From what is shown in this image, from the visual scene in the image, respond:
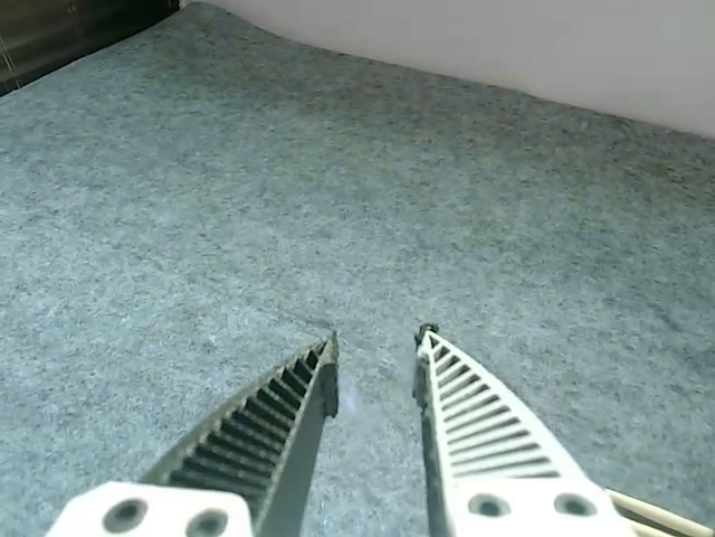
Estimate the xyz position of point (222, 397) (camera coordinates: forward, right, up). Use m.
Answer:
(0.234, -0.063, -0.061)

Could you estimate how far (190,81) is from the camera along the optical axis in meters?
0.445

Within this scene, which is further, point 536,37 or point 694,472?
point 536,37

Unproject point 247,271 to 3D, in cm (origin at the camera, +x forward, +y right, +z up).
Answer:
(29.0, -6.4, -0.3)

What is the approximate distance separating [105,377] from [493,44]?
1.272ft

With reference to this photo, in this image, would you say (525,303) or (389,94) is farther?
(389,94)

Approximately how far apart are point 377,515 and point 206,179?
0.244 meters

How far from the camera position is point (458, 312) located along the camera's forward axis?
272mm

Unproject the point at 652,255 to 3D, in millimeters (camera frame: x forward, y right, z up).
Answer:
(304, 177, 7)

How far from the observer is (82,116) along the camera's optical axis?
39.9 cm

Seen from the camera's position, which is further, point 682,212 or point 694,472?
point 682,212

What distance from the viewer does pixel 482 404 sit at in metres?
0.100

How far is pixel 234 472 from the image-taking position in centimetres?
9.0

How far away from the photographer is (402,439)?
0.728 ft

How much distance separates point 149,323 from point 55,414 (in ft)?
0.190

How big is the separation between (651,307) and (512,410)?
0.731 feet

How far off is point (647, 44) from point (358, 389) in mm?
343

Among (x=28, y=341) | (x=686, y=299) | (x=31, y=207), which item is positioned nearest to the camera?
(x=28, y=341)

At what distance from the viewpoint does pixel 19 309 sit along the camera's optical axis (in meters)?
0.267

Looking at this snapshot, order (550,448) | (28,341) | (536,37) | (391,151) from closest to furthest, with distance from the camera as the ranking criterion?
(550,448) < (28,341) < (391,151) < (536,37)

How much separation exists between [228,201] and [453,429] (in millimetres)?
269

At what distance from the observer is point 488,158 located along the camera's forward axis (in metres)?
0.374

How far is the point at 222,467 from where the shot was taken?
0.296ft
